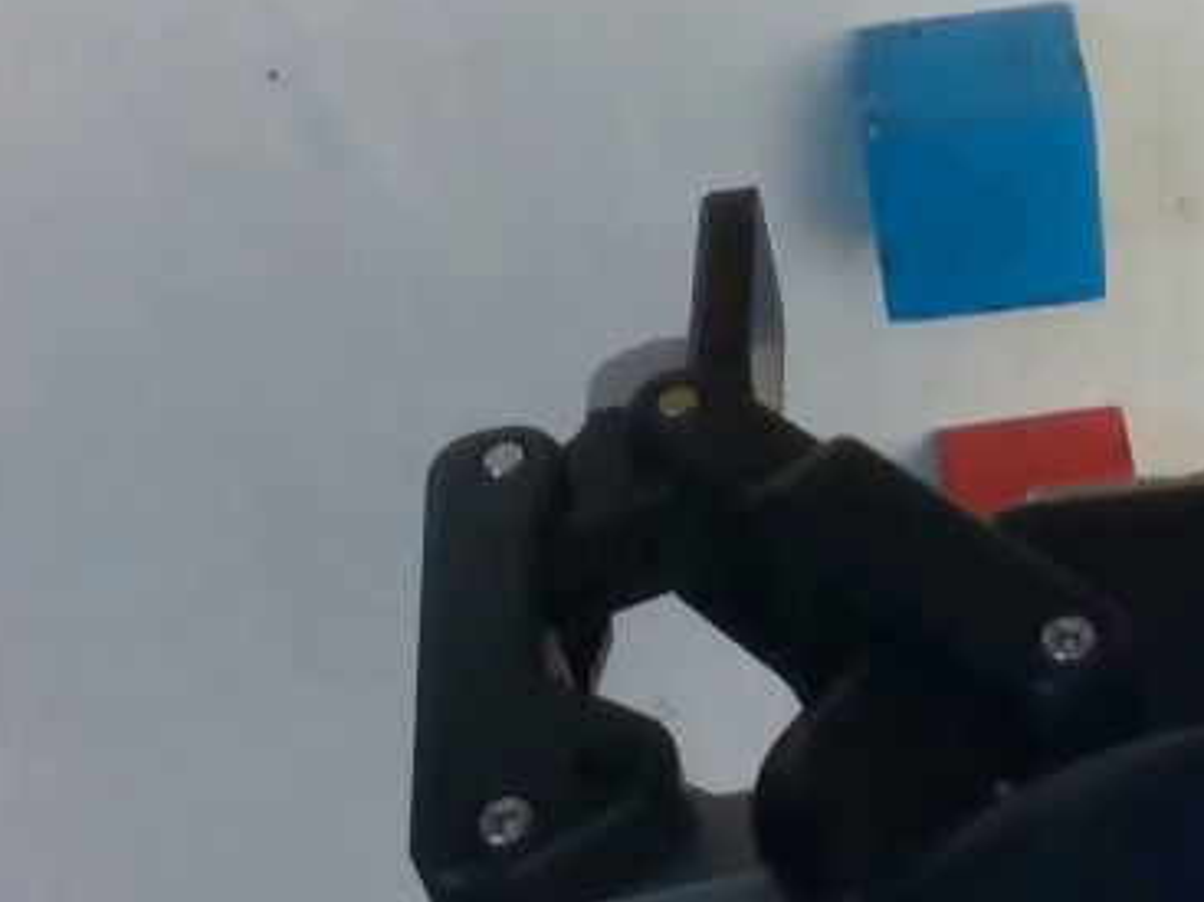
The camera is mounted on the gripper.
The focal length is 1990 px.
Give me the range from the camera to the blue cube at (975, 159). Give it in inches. 16.3 in
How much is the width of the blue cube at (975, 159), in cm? 4.9 cm
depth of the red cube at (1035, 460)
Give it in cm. 50.9 cm
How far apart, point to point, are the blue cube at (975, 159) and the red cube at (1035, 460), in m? 0.115 m
